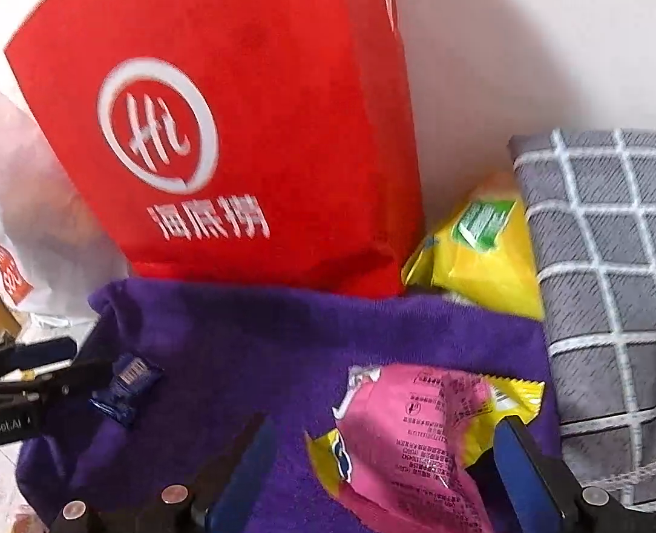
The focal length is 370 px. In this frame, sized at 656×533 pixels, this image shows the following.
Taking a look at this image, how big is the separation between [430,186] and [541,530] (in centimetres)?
25.9

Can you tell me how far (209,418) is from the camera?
21.5 cm

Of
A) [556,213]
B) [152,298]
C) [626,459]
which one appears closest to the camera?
[626,459]

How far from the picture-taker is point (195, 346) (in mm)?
258

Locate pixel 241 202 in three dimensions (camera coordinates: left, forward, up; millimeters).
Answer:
(47, 196, 35)

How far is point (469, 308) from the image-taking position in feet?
0.608

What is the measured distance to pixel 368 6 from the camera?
0.138 meters

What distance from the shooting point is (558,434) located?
128 mm

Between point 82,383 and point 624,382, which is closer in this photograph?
point 624,382

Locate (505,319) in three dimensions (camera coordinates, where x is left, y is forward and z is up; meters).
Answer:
(-0.091, 0.174, -0.025)

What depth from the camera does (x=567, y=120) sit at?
0.693 feet

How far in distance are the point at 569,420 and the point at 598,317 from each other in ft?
0.169

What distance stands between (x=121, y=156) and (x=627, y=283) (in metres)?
0.290

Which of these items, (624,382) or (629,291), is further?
(629,291)

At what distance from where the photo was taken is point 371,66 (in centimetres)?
14.7

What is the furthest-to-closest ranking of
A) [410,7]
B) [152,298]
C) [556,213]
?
[152,298]
[410,7]
[556,213]

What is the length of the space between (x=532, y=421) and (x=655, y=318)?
0.088 m

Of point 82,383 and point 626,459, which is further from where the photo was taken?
point 82,383

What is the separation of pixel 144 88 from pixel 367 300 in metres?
0.168

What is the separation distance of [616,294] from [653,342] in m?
0.032

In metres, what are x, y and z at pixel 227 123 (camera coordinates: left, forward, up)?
(0.048, 0.162, 0.067)

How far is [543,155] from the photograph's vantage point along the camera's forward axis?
190 mm

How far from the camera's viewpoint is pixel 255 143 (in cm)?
16.7
